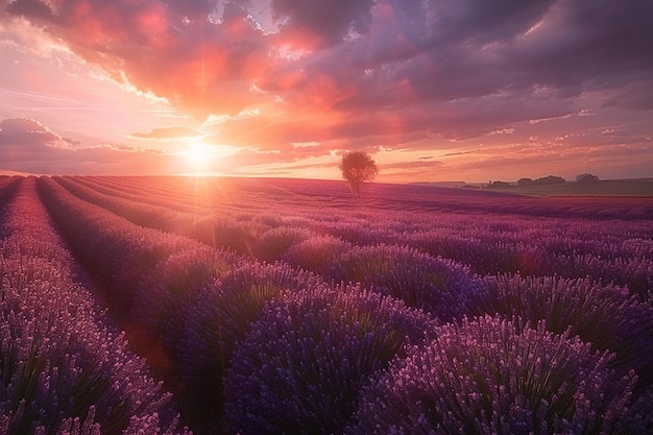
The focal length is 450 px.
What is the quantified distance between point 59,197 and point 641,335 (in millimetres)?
30908

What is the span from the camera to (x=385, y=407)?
2.12 meters

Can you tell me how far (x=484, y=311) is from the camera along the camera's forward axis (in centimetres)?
383

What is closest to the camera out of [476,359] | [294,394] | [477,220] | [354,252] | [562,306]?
[476,359]

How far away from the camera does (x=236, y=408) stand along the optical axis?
311 centimetres

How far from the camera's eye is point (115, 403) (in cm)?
236

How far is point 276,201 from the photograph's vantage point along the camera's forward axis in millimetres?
38438

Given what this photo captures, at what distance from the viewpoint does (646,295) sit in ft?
13.6

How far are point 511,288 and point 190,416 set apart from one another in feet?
9.60

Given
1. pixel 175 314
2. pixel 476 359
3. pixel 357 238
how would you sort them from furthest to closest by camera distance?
pixel 357 238, pixel 175 314, pixel 476 359

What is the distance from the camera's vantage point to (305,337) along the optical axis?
294cm

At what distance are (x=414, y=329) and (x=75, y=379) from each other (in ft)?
7.00

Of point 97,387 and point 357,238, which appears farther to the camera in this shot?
point 357,238

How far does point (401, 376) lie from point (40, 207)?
24236 mm

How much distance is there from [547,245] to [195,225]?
26.4 ft

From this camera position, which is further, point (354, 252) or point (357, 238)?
point (357, 238)

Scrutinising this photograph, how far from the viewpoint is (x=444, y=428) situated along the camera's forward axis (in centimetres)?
195

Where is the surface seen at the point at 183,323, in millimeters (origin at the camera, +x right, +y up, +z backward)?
(-1568, -1163, -4938)

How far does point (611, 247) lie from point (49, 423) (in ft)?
24.1

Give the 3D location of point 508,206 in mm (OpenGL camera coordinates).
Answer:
(14684, 926, -36438)

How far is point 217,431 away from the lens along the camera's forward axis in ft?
11.9

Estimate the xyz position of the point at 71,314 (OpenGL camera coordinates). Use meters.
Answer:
(-2.00, -0.76, -3.55)

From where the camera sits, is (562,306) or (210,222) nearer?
(562,306)
